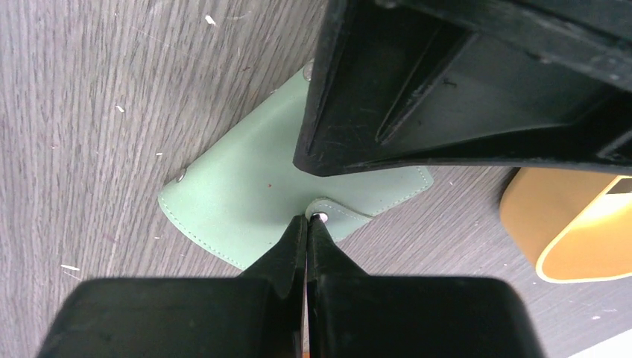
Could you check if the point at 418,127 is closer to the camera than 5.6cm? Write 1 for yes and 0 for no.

0

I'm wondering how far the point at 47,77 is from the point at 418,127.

Looks like 12.3cm.

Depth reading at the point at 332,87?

The camera is 7.9cm from the point at 332,87.

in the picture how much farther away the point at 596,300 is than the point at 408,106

22.4cm, approximately.

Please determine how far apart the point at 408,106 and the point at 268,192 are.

Close to 7.9cm.

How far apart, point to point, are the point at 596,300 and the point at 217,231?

It comes to 35.8cm.

